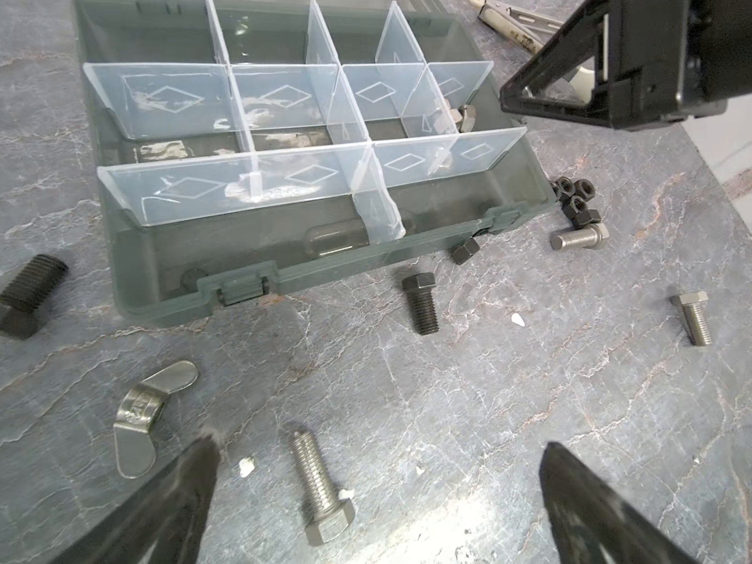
Ignoring sideways offset, the large black bolt at (5,317) is ahead of the fingertips along the approach axis by 69 millimetres.
Your fingertips get to the silver screw at (333,514) if you move the hand 22 millimetres to the left, 98 millimetres down and 39 millimetres forward.
Using the gripper's own axes, the move from the fingertips to the black nut at (585,190) is 226 millimetres to the right, 4 millimetres up and 281 millimetres forward.
From the fingertips, the distance to the black screw at (417,284) comes to 142 millimetres.
